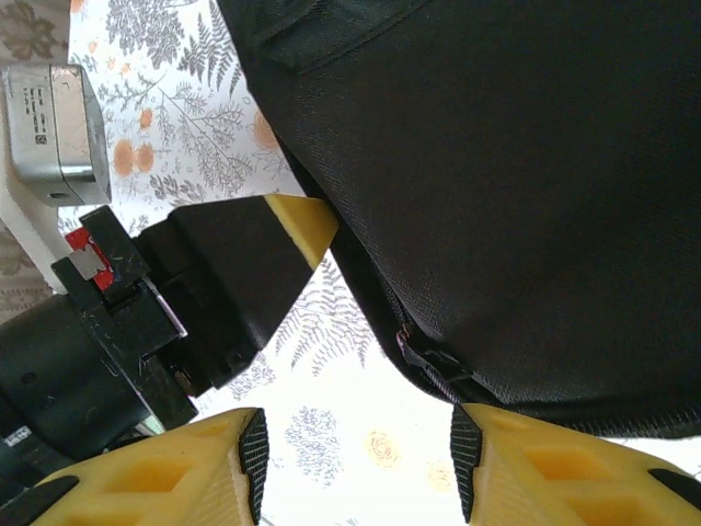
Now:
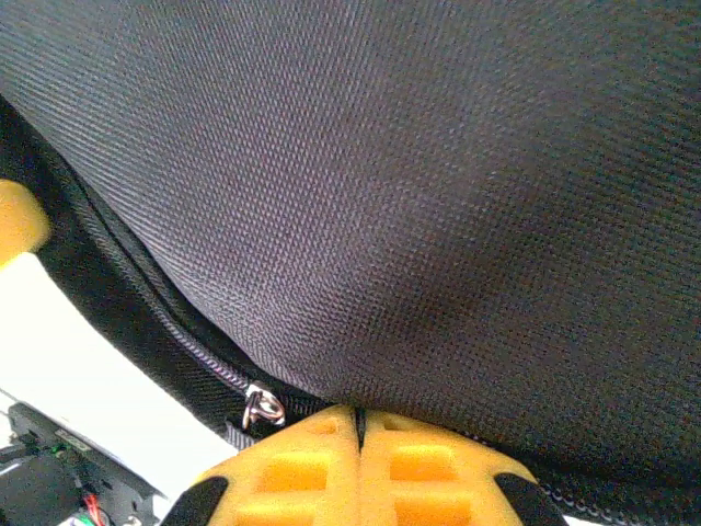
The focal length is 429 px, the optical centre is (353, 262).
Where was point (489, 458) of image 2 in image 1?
on the gripper
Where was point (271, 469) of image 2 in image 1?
on the gripper
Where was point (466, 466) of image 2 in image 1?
on the gripper
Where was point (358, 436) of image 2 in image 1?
on the gripper
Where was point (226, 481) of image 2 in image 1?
on the gripper
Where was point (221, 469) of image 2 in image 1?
on the gripper
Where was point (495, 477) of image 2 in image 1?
on the gripper
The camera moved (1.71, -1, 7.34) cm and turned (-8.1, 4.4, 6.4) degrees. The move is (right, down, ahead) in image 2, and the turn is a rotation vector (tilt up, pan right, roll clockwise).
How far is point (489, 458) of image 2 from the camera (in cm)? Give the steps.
In image 1: it moves with the camera, so can't triangulate
Depth ≈ 6.7 cm
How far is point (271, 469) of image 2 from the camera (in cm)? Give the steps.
In image 1: it moves with the camera, so can't triangulate
Depth ≈ 6.8 cm
